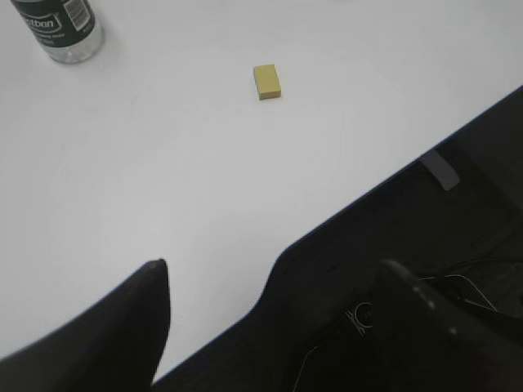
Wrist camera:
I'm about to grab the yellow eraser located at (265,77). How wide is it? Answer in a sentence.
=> The yellow eraser located at (265,77) has a width of 2.1 centimetres.
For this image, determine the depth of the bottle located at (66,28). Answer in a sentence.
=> The bottle located at (66,28) has a depth from the camera of 35.8 centimetres.
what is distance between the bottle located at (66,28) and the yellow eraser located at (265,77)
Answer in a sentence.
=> The bottle located at (66,28) and the yellow eraser located at (265,77) are 18.1 centimetres apart.
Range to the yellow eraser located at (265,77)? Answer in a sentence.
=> From the lens, the yellow eraser located at (265,77) is about 37.9 centimetres away.
